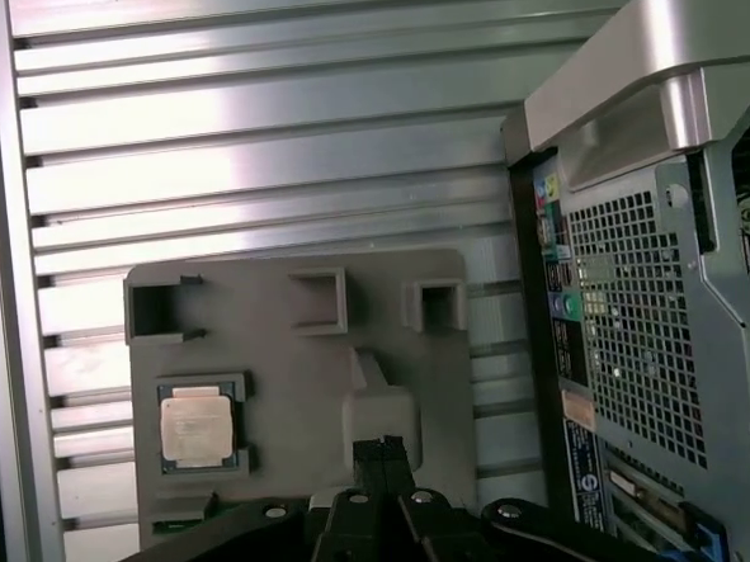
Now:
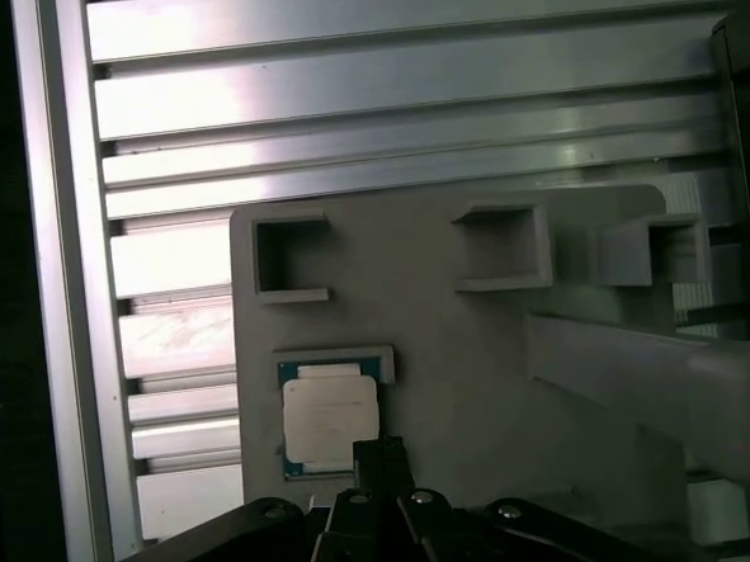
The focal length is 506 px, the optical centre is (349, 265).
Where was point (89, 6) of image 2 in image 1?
[22, 112]
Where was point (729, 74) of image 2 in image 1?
[506, 165]
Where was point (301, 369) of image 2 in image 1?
[175, 391]
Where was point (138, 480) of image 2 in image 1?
[59, 473]
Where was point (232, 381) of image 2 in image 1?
[129, 398]
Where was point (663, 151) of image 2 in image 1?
[465, 220]
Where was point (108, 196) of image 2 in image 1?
[37, 257]
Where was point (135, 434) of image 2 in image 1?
[57, 438]
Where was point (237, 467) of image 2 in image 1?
[132, 464]
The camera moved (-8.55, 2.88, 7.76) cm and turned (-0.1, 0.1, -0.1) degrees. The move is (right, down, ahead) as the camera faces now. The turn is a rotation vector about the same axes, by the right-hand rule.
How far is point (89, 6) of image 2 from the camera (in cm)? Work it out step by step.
Same point in image 1: (22, 112)
Lens distortion: small
Without the rotation = (22, 112) rotated by (0.1, -0.1, 0.1) degrees = (21, 110)
Parallax in y = 110 - 6 = 104 px
Pixels from centre = 110 - 265 = -155 px
Depth = (focal length · move down - pixels from centre · move ahead) / parallax = (506 · 2.88 - (-155) · 7.76) / 104 = (1457.28 - (-1202.8)) / 104 = 2660.08 / 104 = 25.6 cm
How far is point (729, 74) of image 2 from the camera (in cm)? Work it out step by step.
Same point in image 1: (506, 165)
Lens distortion: small
Without the rotation = (506, 165) rotated by (0.1, -0.1, 0.1) degrees = (505, 164)
Parallax in x = 505 - 729 = -224 px
Pixels from centre = 505 - 349 = 156 px
Depth = (focal length · move right - pixels from centre · move ahead) / parallax = (506 · (-8.55) - 156 · 7.76) / (-224) = (-4326.3 - 1210.56) / (-224) = -5536.86 / (-224) = 24.7 cm
